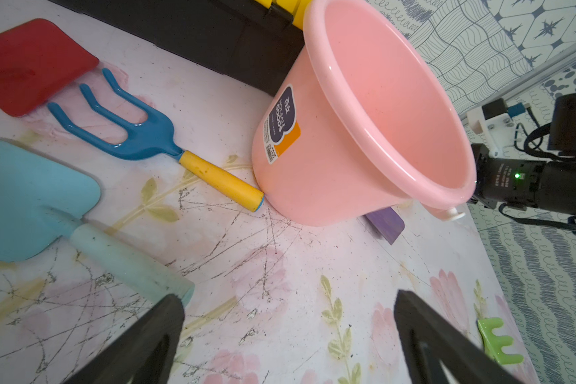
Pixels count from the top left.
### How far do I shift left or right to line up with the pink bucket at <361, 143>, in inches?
1.8 inches to the right

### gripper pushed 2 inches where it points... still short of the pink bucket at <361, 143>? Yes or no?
Yes

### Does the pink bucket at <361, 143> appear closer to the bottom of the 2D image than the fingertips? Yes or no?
No

